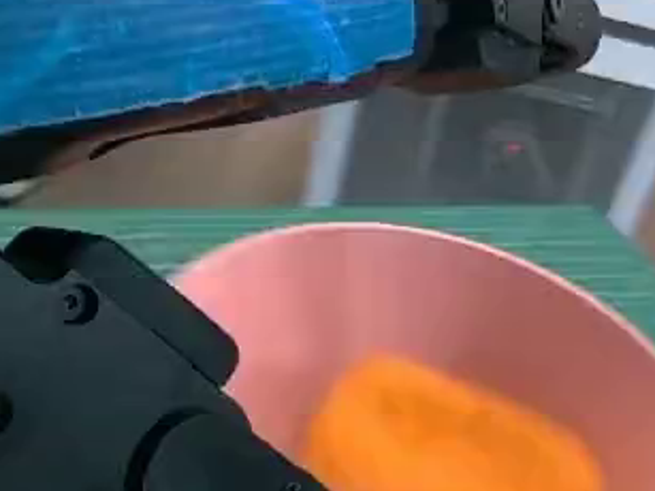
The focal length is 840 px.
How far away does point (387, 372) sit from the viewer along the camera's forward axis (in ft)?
1.074

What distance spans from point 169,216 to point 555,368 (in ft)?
0.832

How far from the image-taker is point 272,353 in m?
0.324

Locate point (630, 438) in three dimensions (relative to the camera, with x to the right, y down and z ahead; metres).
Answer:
(0.112, 0.072, 0.303)

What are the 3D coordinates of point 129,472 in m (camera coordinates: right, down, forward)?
(-0.022, 0.025, 0.097)

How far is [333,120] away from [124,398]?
1.430 metres

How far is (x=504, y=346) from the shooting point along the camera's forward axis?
348 mm

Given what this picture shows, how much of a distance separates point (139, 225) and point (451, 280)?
206 mm

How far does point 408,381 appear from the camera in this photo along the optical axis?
12.73 inches

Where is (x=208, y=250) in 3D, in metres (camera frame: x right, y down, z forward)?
(-0.065, 0.003, 0.475)

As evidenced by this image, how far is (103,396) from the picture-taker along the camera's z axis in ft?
0.304

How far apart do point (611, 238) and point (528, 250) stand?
7.7 centimetres

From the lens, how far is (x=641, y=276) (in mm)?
530

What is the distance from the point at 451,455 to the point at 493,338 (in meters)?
0.066

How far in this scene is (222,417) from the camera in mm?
104

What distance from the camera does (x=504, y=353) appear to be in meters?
0.347

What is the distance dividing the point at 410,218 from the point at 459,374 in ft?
0.654

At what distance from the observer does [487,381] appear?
349 millimetres
